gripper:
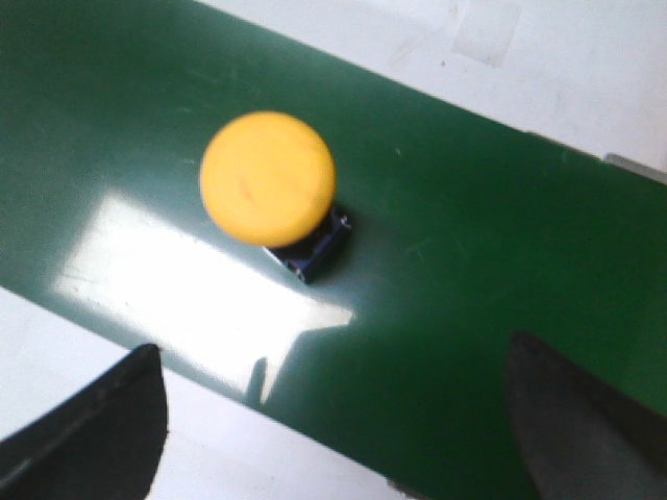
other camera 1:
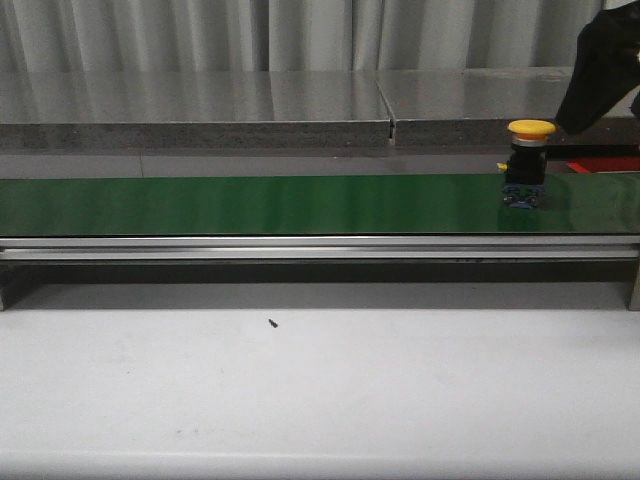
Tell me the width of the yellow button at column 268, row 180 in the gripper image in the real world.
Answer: about 36 mm
